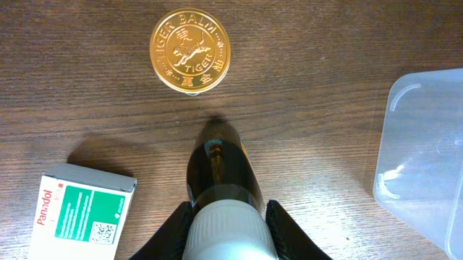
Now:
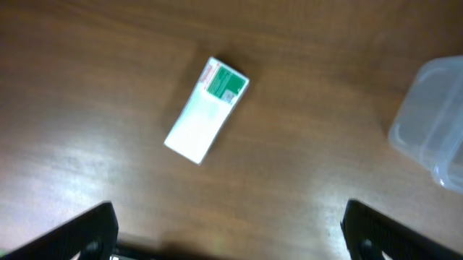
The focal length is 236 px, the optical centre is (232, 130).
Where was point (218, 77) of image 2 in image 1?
[70, 207]
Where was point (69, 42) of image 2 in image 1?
out of view
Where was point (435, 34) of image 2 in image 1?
[395, 37]
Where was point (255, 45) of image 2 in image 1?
[132, 121]
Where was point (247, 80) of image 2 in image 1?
[128, 192]
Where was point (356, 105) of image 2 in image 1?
[317, 165]
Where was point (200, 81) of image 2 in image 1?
[37, 224]
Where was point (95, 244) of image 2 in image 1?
on the gripper
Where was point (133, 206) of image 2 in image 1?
out of view
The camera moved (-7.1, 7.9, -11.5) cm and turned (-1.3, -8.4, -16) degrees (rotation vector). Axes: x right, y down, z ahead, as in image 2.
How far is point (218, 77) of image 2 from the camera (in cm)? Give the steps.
Same point in image 1: (70, 207)
Lens distortion: small
Without the rotation = (70, 207) rotated by (1.3, 8.4, 16) degrees = (104, 156)
Disparity in x = 104 - 218 = -114 px
Pixels from centre = 104 - 232 = -128 px
Depth = (focal length · move right - pixels from centre · move ahead) / disparity = (236 · (-7.1) - (-128) · (-11.5)) / (-114) = (-1675.6 - 1472) / (-114) = -3147.6 / (-114) = 27.6 cm
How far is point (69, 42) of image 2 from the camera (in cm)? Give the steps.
Same point in image 1: out of view, so can't triangulate
Estimated depth ≈ 30.4 cm
